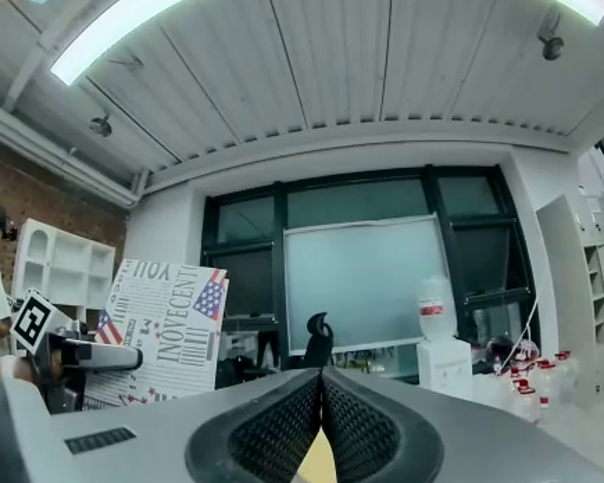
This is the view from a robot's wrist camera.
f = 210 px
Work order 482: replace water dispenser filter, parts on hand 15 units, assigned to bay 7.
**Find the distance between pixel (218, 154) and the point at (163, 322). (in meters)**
2.42

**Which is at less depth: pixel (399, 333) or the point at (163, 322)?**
point at (163, 322)

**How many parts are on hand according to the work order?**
The work order lists 15 units on hand.

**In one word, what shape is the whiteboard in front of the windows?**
Rectangular

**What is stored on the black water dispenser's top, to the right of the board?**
The water dispenser is white, not black, and a large water bottle sits on top of it.

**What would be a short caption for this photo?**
Gripper facing a whiteboard and water dispenser

